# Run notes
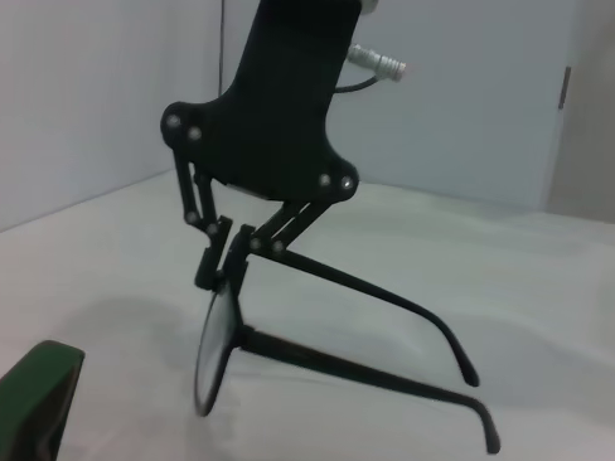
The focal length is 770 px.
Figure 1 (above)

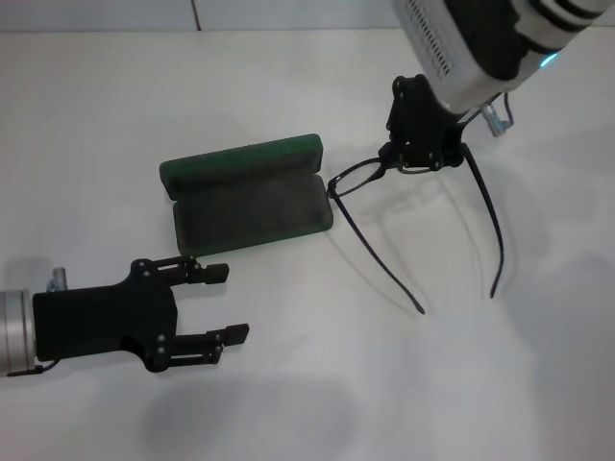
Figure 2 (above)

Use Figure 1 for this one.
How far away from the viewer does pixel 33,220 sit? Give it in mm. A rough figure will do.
643 mm
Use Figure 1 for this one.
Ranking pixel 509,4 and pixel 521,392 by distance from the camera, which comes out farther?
Pixel 509,4
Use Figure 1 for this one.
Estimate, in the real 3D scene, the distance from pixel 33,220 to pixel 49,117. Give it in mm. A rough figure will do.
86 mm
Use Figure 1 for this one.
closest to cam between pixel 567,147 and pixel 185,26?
Pixel 185,26
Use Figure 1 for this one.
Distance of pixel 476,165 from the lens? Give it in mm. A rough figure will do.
841 mm
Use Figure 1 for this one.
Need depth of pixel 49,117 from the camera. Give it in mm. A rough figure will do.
632 mm
